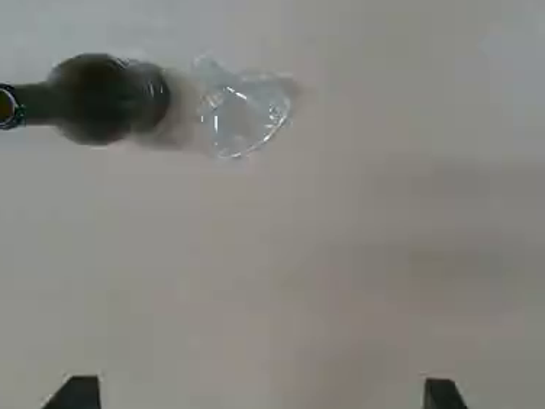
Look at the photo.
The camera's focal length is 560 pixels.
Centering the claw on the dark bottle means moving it 16 cm left and 10 cm up.
